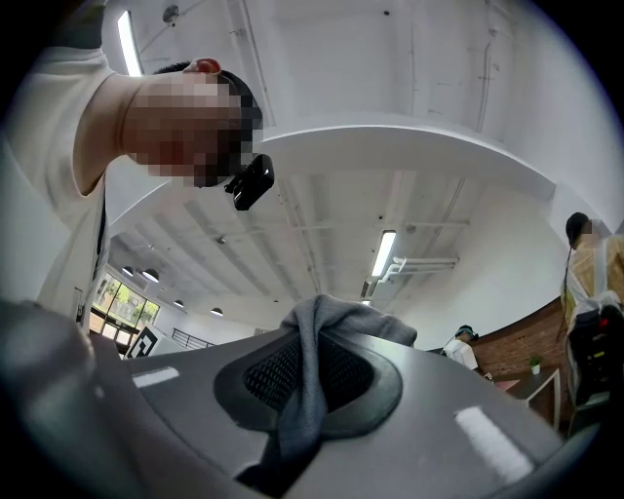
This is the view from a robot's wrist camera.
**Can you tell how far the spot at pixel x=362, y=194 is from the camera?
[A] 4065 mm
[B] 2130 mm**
[B]

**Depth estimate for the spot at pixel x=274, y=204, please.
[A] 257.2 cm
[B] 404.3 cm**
[A]

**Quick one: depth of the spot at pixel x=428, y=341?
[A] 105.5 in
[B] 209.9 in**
[A]

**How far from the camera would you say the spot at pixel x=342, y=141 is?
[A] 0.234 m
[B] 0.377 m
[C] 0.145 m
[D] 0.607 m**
[D]

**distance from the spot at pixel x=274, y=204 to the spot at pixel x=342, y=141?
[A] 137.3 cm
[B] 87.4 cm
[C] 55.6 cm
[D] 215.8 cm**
[D]

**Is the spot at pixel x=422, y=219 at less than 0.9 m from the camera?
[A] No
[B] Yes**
[A]

